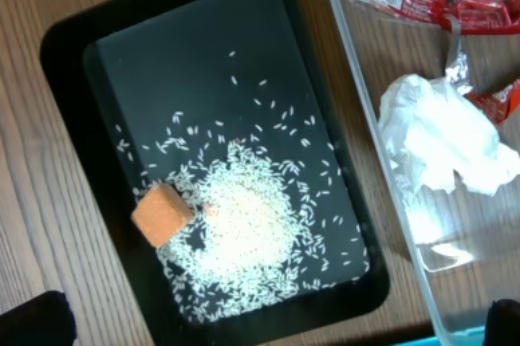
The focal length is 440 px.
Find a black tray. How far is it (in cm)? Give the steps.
Position in the image: (70, 67)
Edge pixels: (97, 203), (335, 119)
Size in pixels = √((335 − 97)² + (203 − 119)²) = 252 px
Actual size ≈ 19.0 cm
Depth = focal length × actual size ÷ size in pixels = 440 × 19.0 ÷ 252 = 33.2 cm
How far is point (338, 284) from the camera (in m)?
0.35
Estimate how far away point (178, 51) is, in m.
0.34
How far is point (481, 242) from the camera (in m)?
0.34
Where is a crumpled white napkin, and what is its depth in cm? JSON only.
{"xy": [448, 149], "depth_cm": 27.9}
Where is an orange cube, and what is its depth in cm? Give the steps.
Position in the image: (161, 215)
Edge pixels: (141, 232), (180, 195)
Size in pixels = √((180 − 141)² + (232 − 195)²) = 54 px
Actual size ≈ 4.1 cm
Depth = focal length × actual size ÷ size in pixels = 440 × 4.1 ÷ 54 = 33.4 cm
